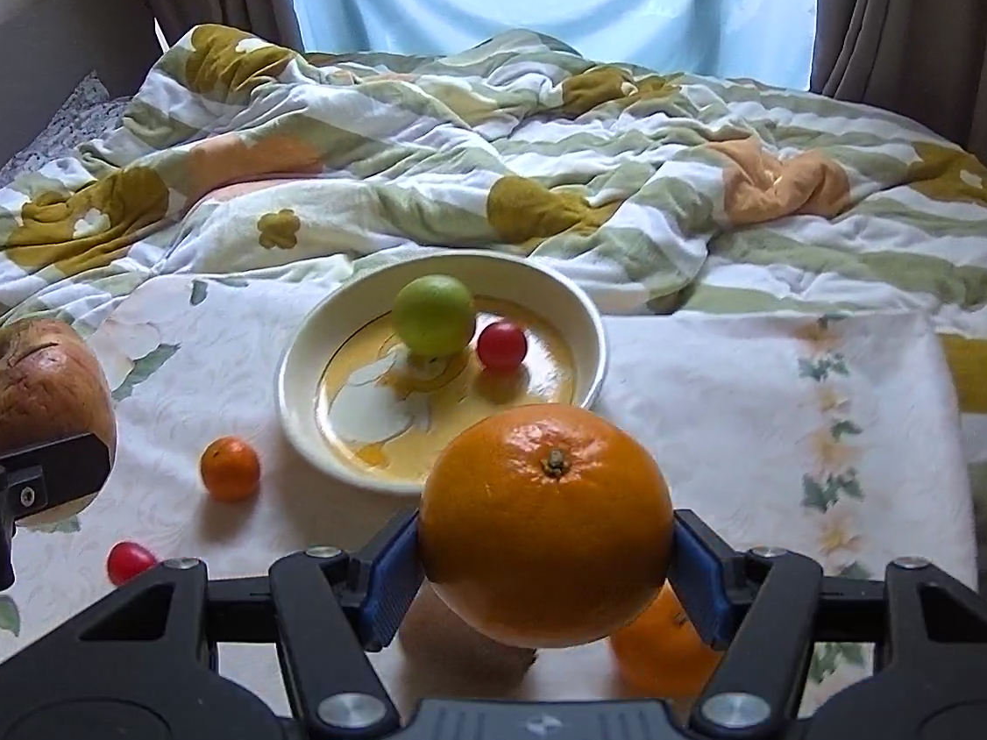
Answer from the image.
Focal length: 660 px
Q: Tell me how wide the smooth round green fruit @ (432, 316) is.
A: 50 millimetres
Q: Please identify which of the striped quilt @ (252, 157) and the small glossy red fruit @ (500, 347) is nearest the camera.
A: the small glossy red fruit
